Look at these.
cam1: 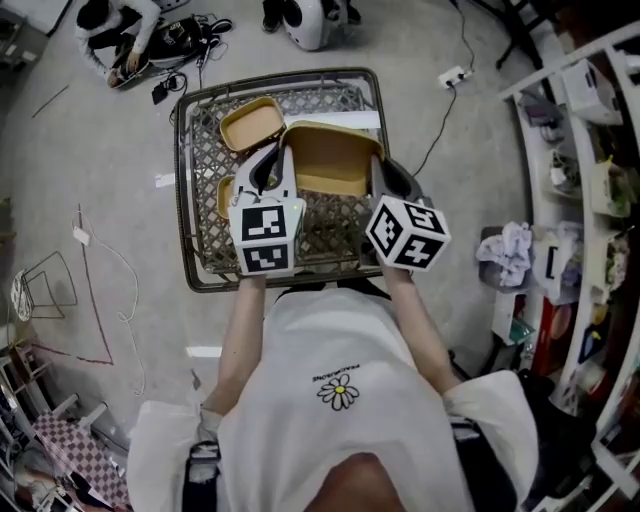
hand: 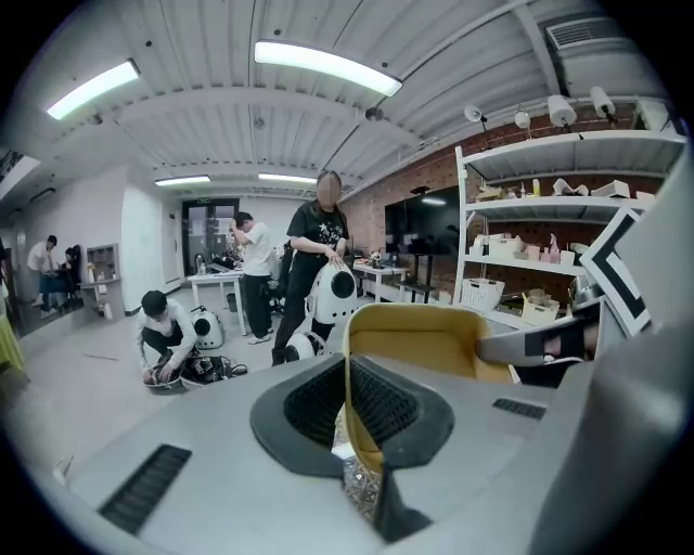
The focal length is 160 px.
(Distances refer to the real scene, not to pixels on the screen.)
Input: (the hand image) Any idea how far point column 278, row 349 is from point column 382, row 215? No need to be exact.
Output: Approximately 2.9 meters
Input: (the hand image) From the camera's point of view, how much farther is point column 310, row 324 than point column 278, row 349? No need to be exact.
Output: Approximately 1.0 meters
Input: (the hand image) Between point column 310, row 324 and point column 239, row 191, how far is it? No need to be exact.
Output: Approximately 4.0 meters
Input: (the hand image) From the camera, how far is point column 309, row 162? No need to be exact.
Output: Approximately 3.0 meters
